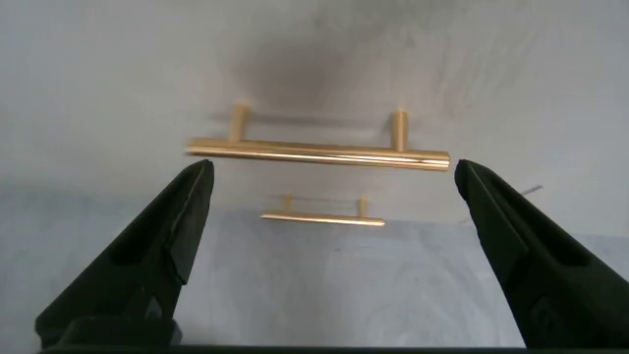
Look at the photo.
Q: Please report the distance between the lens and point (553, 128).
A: 9.1 inches
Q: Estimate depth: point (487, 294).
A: 21.7 inches
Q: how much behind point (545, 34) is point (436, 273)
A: 16.2 inches
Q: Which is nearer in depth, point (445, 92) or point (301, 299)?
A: Point (445, 92)
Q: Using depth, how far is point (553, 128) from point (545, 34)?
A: 4.2 inches
